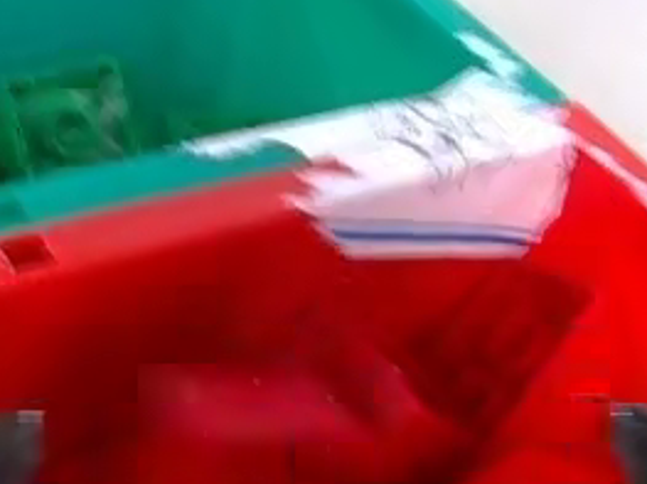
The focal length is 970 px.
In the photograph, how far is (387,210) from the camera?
0.184 metres

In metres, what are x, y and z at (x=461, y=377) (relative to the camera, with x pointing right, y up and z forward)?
(0.029, -0.028, 0.203)

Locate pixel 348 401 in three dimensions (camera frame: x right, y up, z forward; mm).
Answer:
(4, -29, 178)

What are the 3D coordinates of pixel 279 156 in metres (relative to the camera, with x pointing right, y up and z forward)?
(-0.008, 0.015, 0.179)

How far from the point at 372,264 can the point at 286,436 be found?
4.0 cm

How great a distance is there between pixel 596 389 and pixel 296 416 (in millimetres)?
70

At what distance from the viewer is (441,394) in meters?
0.199

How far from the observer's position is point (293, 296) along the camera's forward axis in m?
0.181

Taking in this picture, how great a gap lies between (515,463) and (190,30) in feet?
0.514

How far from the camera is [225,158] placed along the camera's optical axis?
0.175 meters

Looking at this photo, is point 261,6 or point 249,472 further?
point 261,6

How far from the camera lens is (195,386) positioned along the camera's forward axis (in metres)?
0.167

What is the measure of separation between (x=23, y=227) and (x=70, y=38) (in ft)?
0.404

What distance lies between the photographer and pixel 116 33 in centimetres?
26.6

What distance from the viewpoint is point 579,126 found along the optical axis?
211 mm

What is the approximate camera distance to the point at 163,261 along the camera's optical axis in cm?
15.6

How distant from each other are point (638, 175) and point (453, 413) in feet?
0.203

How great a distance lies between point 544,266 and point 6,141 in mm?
139

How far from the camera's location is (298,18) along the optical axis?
0.269 meters
